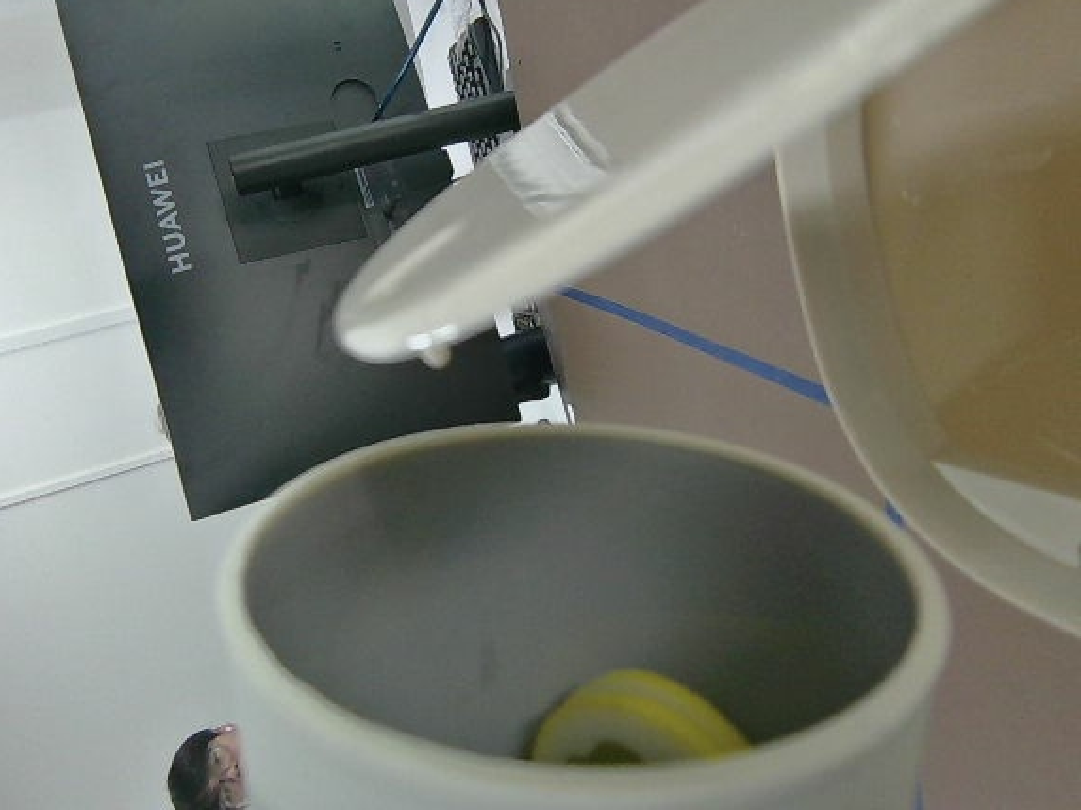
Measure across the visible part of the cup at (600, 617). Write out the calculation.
Physical span ≈ 9.2 cm
Opposite edges: (223, 617), (946, 617)
Span in pixels = 946 - 223 = 723 px
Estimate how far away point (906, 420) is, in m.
0.181
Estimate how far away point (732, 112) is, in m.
0.148
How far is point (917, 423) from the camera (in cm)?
18.0
